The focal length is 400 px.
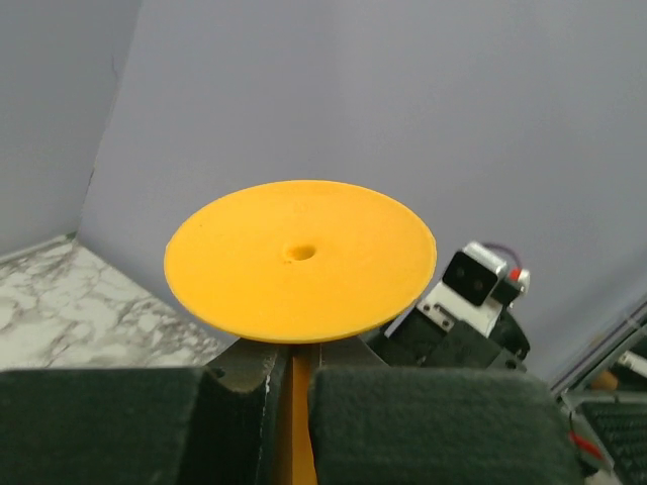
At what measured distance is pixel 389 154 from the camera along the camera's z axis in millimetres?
683

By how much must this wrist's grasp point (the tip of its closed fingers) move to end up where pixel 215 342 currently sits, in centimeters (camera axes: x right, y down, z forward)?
(-23.8, 18.9, 72.1)

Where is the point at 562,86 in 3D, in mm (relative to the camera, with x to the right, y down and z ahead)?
(348, -238, 579)

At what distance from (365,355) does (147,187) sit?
34.42 inches

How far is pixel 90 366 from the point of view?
2.226ft

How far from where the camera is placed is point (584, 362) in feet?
2.24

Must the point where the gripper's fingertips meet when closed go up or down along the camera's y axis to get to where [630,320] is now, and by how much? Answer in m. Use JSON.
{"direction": "down", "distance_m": 0.101}

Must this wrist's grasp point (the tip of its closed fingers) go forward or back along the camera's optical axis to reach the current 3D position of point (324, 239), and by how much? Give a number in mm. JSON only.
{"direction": "back", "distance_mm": 32}

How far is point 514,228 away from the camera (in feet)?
2.19

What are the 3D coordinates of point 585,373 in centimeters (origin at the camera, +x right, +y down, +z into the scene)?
(45.3, 22.0, 68.5)

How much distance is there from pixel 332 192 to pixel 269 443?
0.09m

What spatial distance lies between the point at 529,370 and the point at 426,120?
1.664ft

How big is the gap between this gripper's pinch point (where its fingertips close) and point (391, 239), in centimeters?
4.8

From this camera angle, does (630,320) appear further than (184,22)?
No

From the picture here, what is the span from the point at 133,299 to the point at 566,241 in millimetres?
848

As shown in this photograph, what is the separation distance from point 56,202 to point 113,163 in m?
0.14

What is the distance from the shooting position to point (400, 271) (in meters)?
0.10

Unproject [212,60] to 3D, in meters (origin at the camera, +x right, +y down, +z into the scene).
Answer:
(-0.207, -0.341, 0.715)

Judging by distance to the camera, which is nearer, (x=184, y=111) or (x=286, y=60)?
(x=286, y=60)

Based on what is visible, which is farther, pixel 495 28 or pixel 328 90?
pixel 328 90

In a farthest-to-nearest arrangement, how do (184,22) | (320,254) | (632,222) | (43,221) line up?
(43,221), (184,22), (632,222), (320,254)

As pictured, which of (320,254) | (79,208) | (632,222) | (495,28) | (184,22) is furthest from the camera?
(79,208)

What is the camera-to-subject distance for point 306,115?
0.70 m

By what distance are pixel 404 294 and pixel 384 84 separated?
62.2 cm

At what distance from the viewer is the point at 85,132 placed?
0.79m

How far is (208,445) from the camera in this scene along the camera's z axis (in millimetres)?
43

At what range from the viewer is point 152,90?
30.30 inches
